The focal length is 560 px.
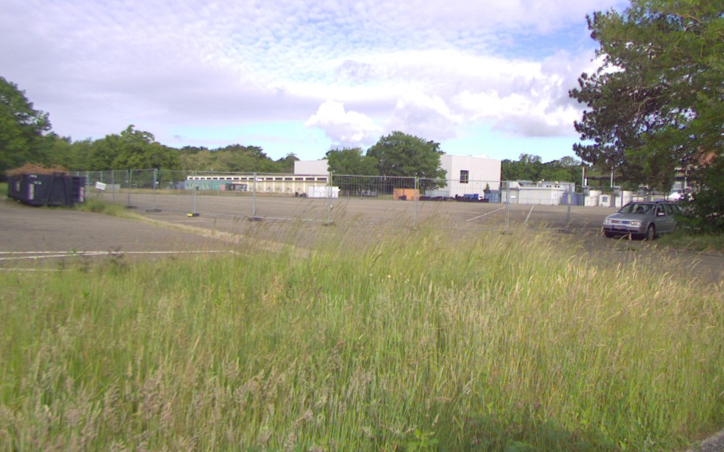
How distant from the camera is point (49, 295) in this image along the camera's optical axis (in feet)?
14.5

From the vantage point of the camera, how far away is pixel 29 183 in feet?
90.0

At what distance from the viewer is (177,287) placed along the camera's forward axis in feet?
18.8

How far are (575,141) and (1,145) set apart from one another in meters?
66.6

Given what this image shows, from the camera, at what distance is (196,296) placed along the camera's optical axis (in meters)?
5.18

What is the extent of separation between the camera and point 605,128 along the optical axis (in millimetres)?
24639

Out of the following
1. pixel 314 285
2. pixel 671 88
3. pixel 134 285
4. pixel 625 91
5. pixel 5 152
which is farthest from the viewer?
pixel 5 152

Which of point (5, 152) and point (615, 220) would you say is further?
point (5, 152)

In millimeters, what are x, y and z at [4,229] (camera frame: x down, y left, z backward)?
(85, 8657, -14164)

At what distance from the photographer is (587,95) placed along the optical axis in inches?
1005

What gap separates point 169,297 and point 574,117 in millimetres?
26488

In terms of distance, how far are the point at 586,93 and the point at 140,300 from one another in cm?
2462

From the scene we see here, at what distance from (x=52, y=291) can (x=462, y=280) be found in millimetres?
3441

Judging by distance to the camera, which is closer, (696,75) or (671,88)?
(696,75)

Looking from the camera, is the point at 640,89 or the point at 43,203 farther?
the point at 43,203

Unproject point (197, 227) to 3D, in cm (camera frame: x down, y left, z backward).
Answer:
(4, 565, -1989)

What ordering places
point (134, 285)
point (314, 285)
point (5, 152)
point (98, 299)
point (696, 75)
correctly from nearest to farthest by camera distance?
point (98, 299) → point (314, 285) → point (134, 285) → point (696, 75) → point (5, 152)

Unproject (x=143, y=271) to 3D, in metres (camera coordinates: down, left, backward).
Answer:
(0.47, 2.35, -6.26)

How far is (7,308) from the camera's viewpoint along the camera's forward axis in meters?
4.35

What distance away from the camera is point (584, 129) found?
27885 millimetres

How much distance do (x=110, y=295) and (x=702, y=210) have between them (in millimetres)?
19593

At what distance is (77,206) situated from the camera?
1082 inches

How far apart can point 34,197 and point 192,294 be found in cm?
2637
